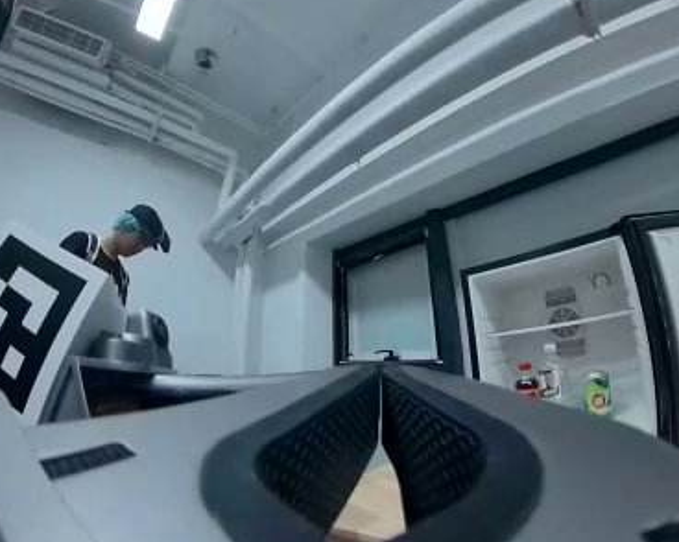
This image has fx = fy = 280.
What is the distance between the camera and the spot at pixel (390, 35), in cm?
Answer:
The spot at pixel (390, 35) sits about 155.9cm away.
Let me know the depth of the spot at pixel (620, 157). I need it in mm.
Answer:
Close to 800mm.
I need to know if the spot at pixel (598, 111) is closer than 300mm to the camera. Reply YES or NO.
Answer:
NO
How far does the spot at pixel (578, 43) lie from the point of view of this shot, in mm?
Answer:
Depth: 593mm.
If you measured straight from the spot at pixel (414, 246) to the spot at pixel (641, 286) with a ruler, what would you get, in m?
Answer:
My estimate is 1.360m.
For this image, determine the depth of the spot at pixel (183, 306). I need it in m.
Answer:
The spot at pixel (183, 306) sits about 2.328m away.
